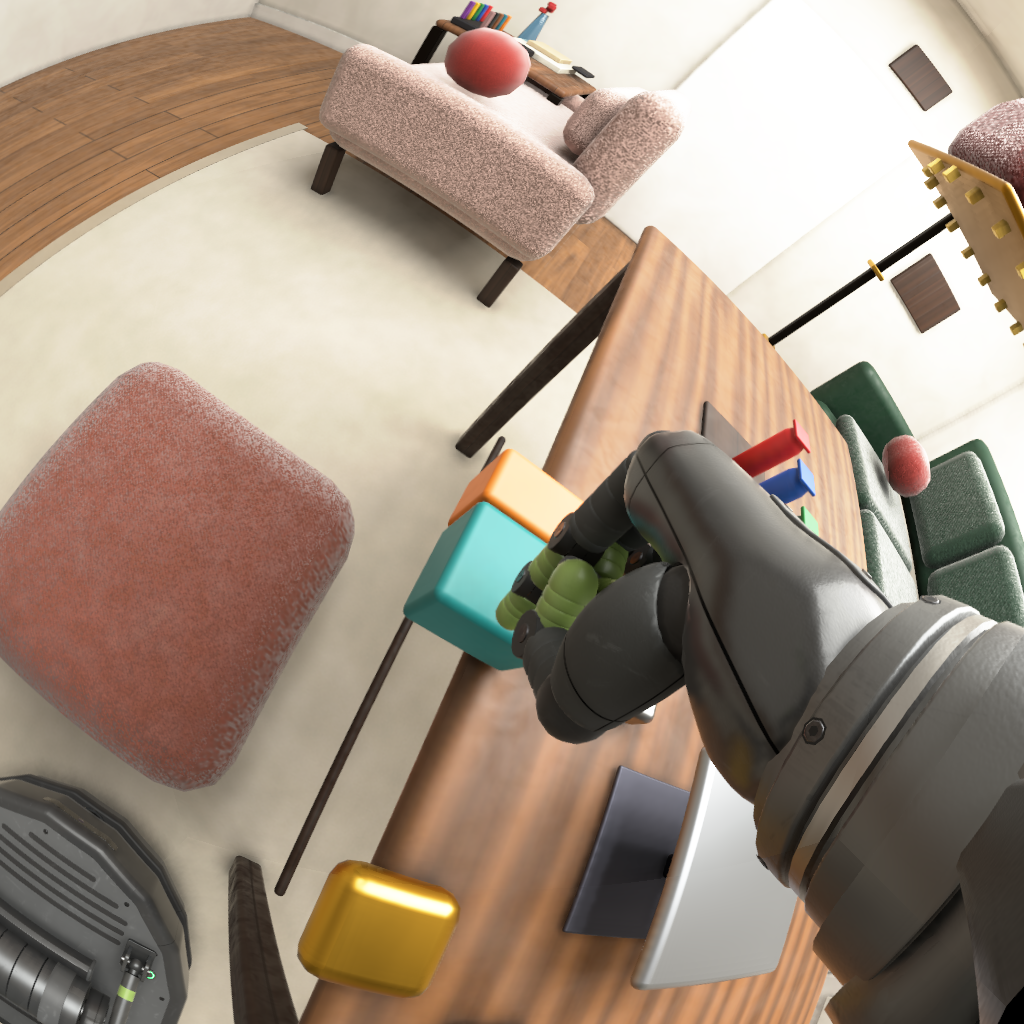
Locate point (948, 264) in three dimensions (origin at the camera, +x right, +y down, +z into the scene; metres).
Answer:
(2.635, -1.494, 1.760)

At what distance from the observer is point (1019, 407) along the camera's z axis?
1912mm

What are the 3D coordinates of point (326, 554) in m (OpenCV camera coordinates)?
(-0.293, 0.067, 0.718)

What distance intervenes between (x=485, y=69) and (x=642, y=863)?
5.183ft

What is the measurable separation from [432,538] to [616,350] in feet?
2.525

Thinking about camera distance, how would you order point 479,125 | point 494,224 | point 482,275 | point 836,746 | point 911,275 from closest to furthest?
point 836,746 < point 479,125 < point 494,224 < point 482,275 < point 911,275

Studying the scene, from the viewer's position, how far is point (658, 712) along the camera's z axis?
0.320 m

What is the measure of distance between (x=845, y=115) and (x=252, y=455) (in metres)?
3.008

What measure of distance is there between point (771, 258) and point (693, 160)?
2.433 feet

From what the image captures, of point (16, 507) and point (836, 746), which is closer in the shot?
point (836, 746)

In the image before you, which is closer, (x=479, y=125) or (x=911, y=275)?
(x=479, y=125)

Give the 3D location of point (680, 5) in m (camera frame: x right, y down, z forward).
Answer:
(0.863, -2.595, 1.354)

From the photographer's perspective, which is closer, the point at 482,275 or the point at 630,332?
the point at 630,332

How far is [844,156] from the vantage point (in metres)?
1.623

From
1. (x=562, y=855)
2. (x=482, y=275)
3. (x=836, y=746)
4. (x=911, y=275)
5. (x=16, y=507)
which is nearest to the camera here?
(x=836, y=746)

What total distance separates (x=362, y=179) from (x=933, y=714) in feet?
6.793

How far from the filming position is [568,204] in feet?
3.629

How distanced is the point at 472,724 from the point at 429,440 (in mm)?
1049

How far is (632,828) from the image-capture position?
10.42 inches

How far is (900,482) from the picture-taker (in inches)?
65.81

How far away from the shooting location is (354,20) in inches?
69.73

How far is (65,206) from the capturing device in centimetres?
82.3

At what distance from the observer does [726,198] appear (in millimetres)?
2127
